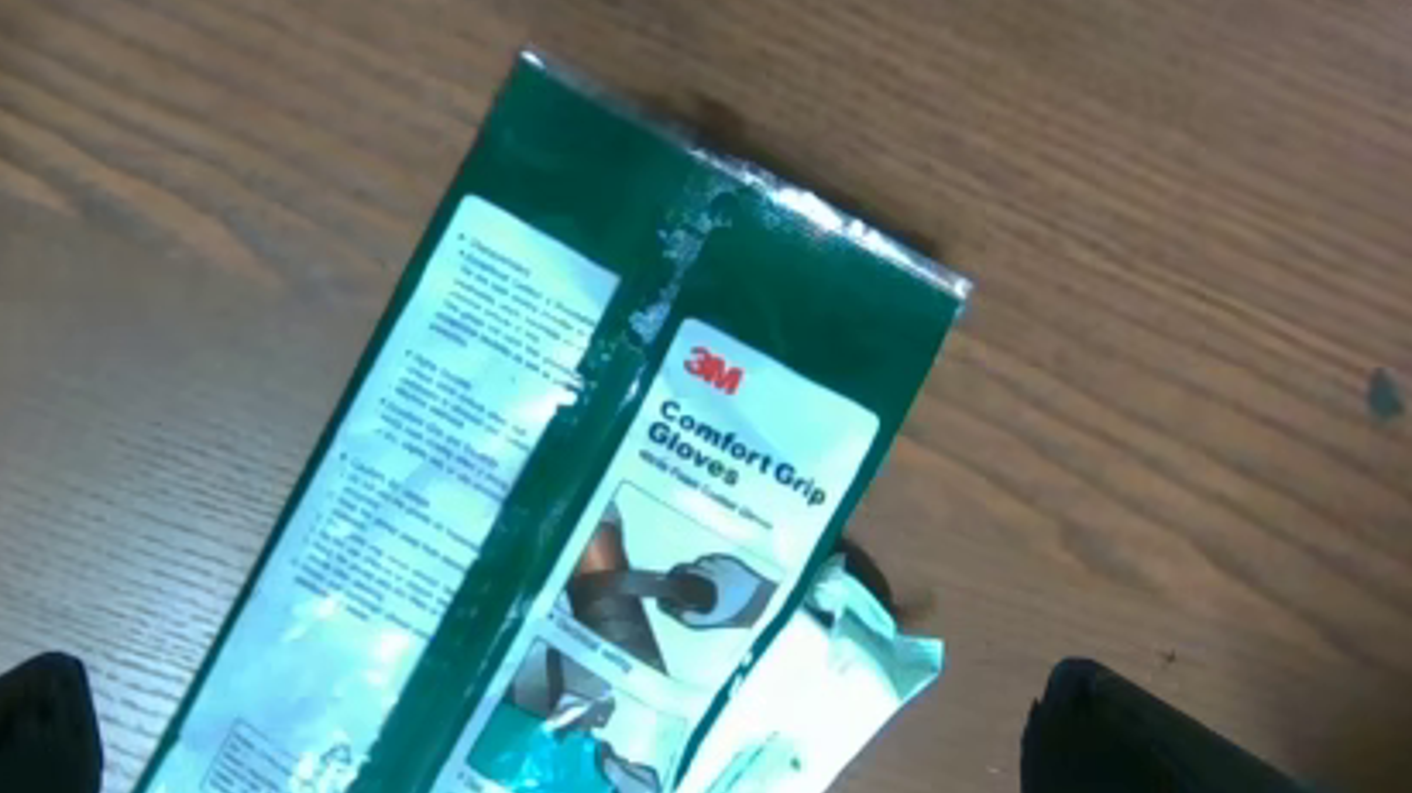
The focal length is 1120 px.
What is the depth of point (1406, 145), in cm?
33.7
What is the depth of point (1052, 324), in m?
0.332
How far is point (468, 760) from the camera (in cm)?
29.5
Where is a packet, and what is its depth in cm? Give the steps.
Position in the image: (651, 358)
Edge pixels: (296, 491), (716, 711)
Apparent span = sqrt((716 - 296)^2 + (711 - 491)^2) = 474 px
True span: about 12.9 cm
Distance from the camera = focal length * true span / apparent span = 1120 * 12.9 / 474 = 30.5 cm
